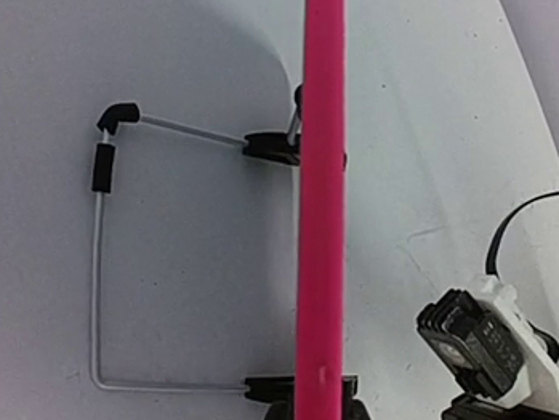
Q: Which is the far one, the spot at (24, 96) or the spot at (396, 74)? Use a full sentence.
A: Between the spot at (24, 96) and the spot at (396, 74), the greater distance from the camera belongs to the spot at (396, 74).
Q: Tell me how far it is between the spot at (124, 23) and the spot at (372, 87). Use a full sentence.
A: The direct distance between the spot at (124, 23) and the spot at (372, 87) works out to 0.224 m.
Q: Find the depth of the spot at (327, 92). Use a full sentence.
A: Relative to the camera, the spot at (327, 92) sits at a depth of 0.081 m.
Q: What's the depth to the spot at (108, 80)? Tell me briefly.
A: The depth at the spot at (108, 80) is 0.305 m.
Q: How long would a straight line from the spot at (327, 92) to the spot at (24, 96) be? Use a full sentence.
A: The estimated distance from the spot at (24, 96) to the spot at (327, 92) is 0.244 m.
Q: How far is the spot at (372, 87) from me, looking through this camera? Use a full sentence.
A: Along the camera's viewing axis, the spot at (372, 87) is 0.453 m out.
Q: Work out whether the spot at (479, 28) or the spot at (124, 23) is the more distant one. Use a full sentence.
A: Between the spot at (479, 28) and the spot at (124, 23), the greater distance from the camera belongs to the spot at (479, 28).
